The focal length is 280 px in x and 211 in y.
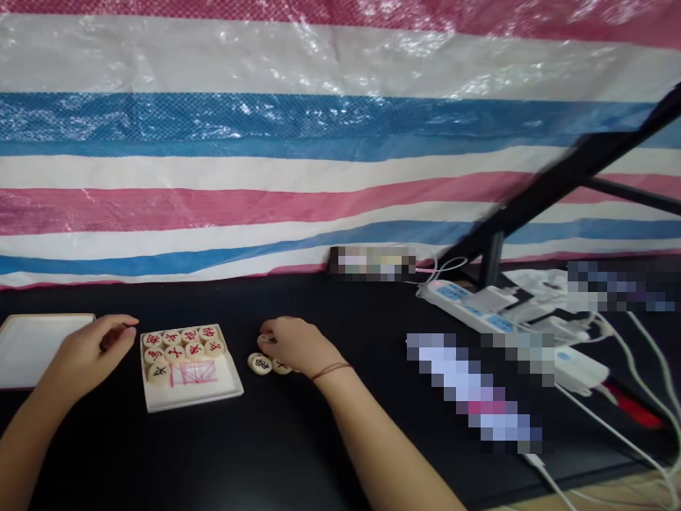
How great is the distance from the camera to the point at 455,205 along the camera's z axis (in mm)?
637

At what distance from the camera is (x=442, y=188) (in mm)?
573

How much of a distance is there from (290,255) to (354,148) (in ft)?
1.013

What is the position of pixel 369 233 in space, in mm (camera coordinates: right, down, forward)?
(51, -57, 626)

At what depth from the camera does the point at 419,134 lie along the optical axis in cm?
35.9

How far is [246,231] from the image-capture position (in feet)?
1.285

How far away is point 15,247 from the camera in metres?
0.210

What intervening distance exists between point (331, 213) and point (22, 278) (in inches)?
19.93

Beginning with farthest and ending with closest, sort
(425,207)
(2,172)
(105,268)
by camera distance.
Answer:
1. (425,207)
2. (105,268)
3. (2,172)

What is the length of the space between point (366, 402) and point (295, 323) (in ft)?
0.369

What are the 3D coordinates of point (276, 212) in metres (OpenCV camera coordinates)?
(-0.077, -0.077, 0.387)

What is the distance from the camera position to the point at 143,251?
315 mm

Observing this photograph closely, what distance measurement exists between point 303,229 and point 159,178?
0.251 m

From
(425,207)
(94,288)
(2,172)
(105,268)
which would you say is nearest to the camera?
(2,172)

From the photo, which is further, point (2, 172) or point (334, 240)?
point (334, 240)

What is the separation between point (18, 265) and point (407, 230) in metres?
0.684

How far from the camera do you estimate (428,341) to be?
757 mm

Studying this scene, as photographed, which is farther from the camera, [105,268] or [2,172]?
[105,268]

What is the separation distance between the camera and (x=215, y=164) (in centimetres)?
27.8

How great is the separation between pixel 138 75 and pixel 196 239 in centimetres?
25.3

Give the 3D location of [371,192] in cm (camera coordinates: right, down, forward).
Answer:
(4.2, -11.9, 45.7)

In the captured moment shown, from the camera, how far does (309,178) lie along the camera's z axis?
0.349 meters

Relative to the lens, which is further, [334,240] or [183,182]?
[334,240]
